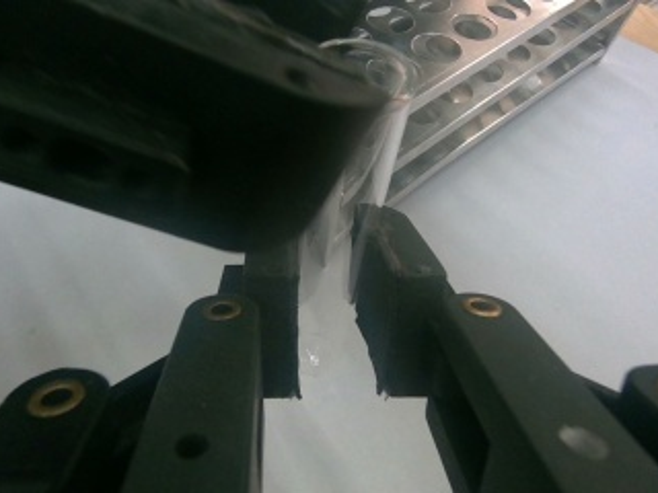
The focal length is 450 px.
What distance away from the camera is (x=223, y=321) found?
70 mm

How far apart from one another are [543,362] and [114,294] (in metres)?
0.171

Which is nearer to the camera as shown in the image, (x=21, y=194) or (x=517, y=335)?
(x=517, y=335)

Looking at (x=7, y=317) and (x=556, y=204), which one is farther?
(x=556, y=204)

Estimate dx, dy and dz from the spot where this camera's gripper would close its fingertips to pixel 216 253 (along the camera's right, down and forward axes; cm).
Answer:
(-5.1, -0.3, 8.8)

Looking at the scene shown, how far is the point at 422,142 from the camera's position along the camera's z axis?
0.618 ft

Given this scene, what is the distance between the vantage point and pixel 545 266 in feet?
0.692

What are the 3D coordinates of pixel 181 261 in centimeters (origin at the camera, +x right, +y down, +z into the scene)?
(-6.6, 0.7, 19.6)

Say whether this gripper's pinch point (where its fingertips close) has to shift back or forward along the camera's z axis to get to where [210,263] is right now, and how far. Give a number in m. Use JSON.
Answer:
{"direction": "forward", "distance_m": 0.084}

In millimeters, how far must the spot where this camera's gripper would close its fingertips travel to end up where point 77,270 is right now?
135

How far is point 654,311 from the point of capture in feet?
0.663

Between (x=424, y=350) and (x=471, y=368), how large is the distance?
0.018 metres

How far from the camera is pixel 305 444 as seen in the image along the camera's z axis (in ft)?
0.522

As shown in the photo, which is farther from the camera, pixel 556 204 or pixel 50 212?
pixel 556 204

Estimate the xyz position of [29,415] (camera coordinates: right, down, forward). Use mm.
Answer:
(-37, 21, 52)

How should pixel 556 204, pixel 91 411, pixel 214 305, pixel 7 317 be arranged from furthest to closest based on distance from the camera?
1. pixel 556 204
2. pixel 7 317
3. pixel 214 305
4. pixel 91 411

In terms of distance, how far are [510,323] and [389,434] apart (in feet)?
0.354

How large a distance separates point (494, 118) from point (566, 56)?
0.245ft

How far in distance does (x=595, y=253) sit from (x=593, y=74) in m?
0.143

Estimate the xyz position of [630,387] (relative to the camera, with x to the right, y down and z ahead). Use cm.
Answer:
(4.1, 1.9, 6.4)

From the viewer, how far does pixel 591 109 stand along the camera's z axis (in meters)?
0.275

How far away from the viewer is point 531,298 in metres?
0.201

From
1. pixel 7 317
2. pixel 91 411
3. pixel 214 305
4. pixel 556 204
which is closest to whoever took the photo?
pixel 91 411

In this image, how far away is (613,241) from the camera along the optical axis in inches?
8.73

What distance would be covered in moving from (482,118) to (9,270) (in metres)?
0.238

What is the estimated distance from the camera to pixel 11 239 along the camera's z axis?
195 mm

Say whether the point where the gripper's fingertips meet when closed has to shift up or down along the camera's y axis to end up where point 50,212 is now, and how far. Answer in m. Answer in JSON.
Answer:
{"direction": "up", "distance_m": 0.023}
